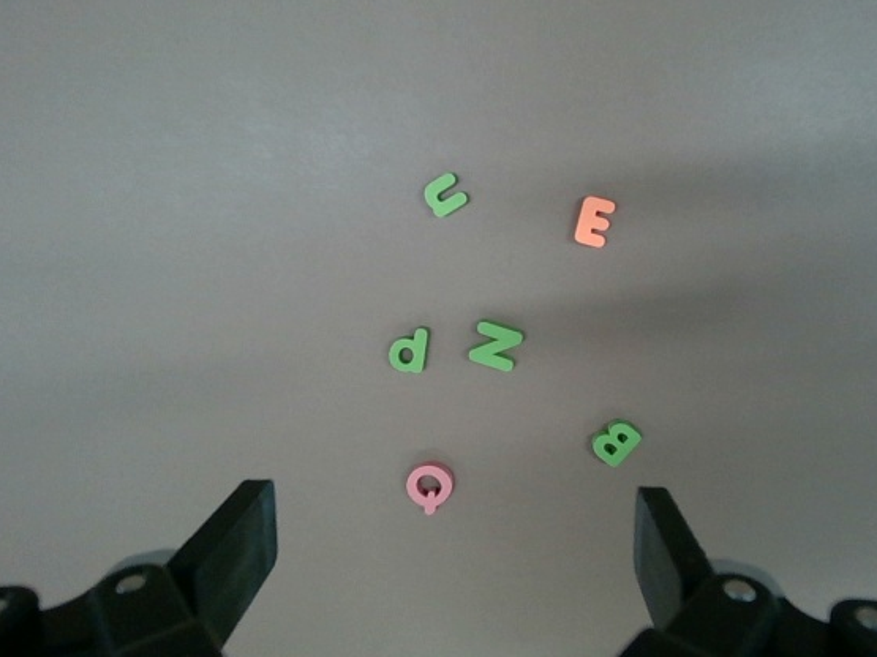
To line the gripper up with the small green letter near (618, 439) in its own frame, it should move 9.8 centimetres to the right and 7.2 centimetres down.
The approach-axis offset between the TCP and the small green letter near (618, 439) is 26.7 centimetres.
